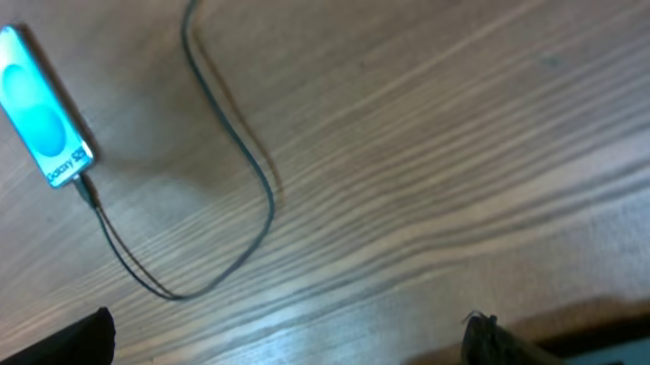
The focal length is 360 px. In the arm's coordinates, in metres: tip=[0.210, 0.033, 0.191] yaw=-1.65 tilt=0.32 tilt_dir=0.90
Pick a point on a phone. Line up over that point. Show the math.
Phone: pixel (20, 85)
Where the gripper would land: (358, 181)
Gap right in the picture ≈ -0.325 m
Gap up in the picture ≈ 0.078 m
Picture right, in the arm's axes = (cos(yaw), sin(yaw)) = (cos(-1.65), sin(-1.65)) = (-0.079, -0.997)
Picture up, in the arm's axes = (-sin(yaw), cos(yaw)) = (0.997, -0.079)
Move = gap right * picture right + gap up * picture up = -0.325 * (-0.079, -0.997) + 0.078 * (0.997, -0.079) = (0.103, 0.318) m
New position = tip + move = (0.210, 0.033) + (0.103, 0.318) = (0.313, 0.351) m
Distance to move = sqrt(0.103^2 + 0.318^2) = 0.334 m
Already lined up (within 0.02 m)? 0.334 >= 0.02, so no
